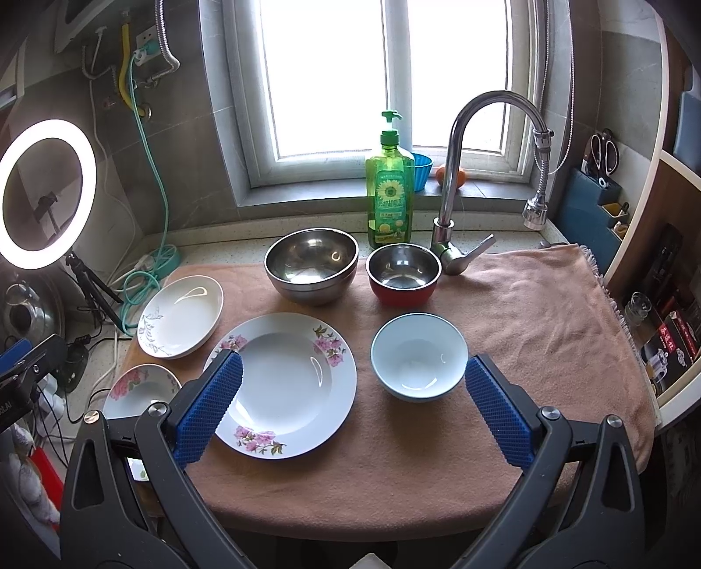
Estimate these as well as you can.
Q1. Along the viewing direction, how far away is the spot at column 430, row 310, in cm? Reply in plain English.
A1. In camera coordinates, the spot at column 430, row 310 has a depth of 39.4 cm.

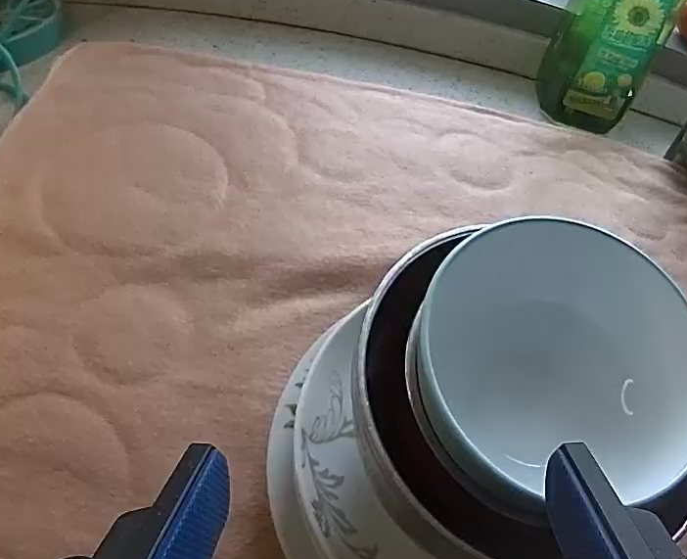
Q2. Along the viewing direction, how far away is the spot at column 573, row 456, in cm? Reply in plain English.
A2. In camera coordinates, the spot at column 573, row 456 has a depth of 10.6 cm.

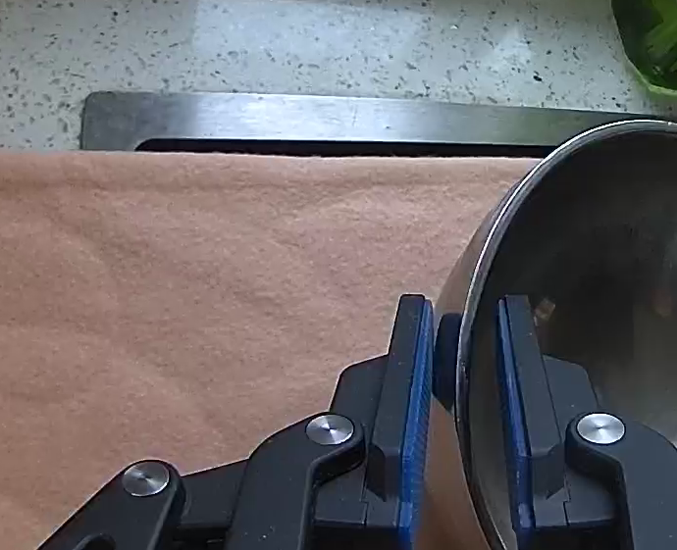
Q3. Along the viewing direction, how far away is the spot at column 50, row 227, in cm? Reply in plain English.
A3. In camera coordinates, the spot at column 50, row 227 has a depth of 17.1 cm.

